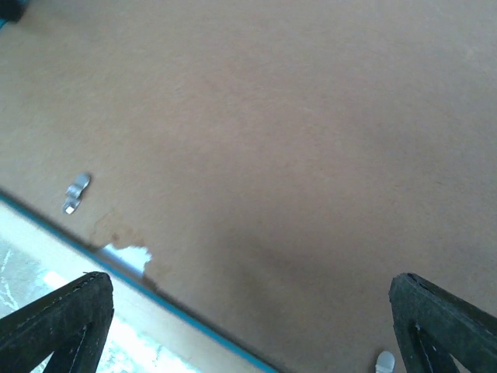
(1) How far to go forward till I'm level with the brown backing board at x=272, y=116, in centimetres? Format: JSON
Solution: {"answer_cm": 10.9}
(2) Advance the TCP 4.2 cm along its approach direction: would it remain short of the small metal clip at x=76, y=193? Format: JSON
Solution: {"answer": true}
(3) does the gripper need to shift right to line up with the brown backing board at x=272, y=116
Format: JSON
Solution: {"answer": true}
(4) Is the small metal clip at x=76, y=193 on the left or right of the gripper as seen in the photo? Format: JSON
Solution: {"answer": "left"}
